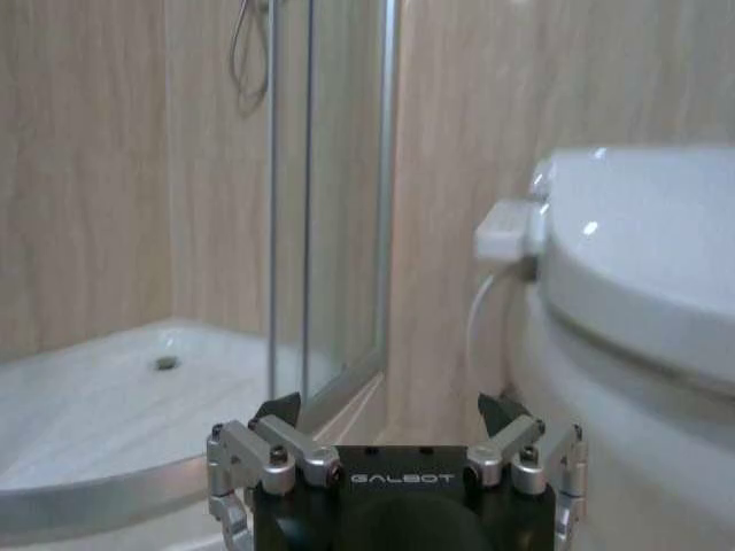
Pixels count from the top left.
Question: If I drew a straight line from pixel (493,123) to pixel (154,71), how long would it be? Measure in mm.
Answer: Approx. 1140 millimetres

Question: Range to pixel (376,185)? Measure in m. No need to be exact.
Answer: Approx. 1.05 metres

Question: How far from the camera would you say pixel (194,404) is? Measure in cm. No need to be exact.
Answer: Approx. 97 centimetres

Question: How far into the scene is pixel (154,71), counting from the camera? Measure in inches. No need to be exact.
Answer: Approx. 50 inches

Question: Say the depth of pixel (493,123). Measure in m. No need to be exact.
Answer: Approx. 0.94 metres

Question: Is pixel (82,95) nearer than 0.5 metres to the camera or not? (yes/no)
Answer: No

